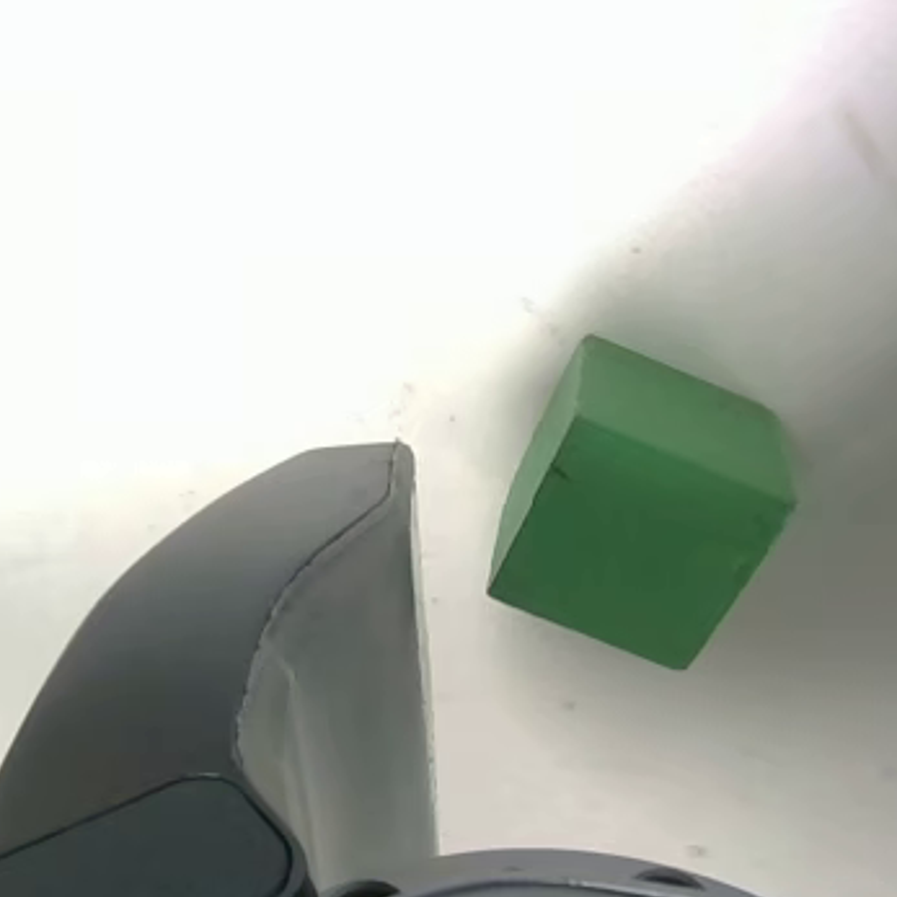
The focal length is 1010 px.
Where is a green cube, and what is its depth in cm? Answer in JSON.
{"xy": [639, 502], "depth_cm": 16.8}
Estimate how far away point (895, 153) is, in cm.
17.0
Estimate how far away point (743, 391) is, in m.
0.20
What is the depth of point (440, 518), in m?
0.23
